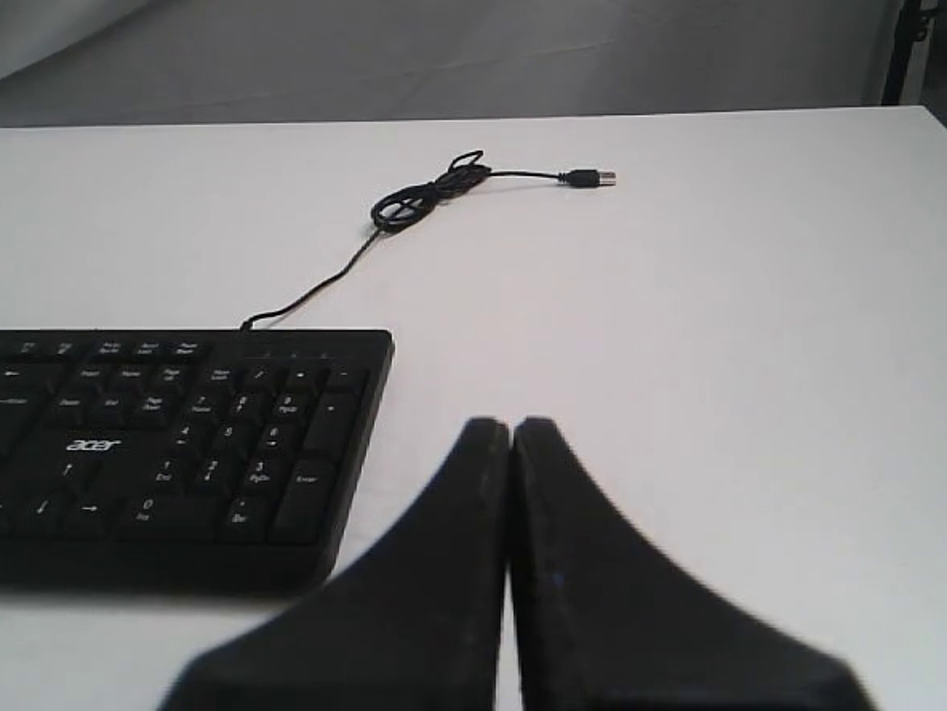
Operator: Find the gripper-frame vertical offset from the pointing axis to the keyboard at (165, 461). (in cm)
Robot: 10.3cm down.
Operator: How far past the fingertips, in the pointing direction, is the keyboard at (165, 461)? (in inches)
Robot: 7.1in.
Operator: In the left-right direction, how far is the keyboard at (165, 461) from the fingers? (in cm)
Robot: 13.5cm to the left.
